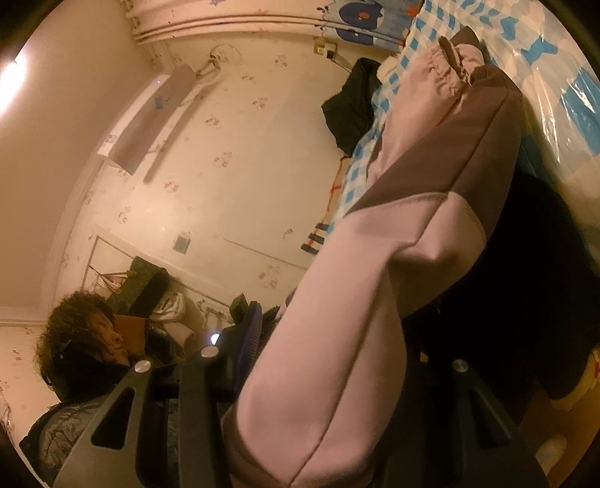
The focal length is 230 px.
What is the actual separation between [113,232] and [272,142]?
1.145 m

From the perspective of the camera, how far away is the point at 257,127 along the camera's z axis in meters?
1.266

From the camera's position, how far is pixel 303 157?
48.18 inches

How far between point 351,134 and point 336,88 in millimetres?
601

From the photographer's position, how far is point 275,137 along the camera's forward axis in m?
1.250

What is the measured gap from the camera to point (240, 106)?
130.2cm

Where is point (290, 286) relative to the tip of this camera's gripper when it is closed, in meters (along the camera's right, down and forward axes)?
(-0.058, 0.135, 0.977)

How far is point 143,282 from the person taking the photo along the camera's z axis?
919mm

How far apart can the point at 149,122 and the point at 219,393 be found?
66.70 inches

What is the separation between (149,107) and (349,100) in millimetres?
1273

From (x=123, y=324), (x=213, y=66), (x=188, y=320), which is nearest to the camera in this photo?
(x=123, y=324)

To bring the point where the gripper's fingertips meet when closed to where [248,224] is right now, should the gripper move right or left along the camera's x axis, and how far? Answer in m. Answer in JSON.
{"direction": "left", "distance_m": 0.272}

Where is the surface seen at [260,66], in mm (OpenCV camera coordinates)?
(-313, -1392, 1310)

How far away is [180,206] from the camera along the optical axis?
115.3cm

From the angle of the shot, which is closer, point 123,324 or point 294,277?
point 123,324

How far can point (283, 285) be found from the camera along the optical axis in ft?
3.633

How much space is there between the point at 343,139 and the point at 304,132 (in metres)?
0.268

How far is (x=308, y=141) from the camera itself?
124.5cm

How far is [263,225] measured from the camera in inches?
45.21

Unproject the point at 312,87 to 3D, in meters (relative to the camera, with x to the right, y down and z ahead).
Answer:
(0.074, -1.153, 1.328)

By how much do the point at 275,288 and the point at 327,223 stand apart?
39.7cm

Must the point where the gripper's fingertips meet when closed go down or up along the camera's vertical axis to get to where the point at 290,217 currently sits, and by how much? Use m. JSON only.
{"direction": "up", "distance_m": 0.208}

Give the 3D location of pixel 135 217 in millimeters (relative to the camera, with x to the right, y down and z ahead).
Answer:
(-1010, -207, 1123)

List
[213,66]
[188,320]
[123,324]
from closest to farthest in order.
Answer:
[123,324] → [188,320] → [213,66]

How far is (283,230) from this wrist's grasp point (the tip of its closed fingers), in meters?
1.030

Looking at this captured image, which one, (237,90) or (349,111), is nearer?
(349,111)
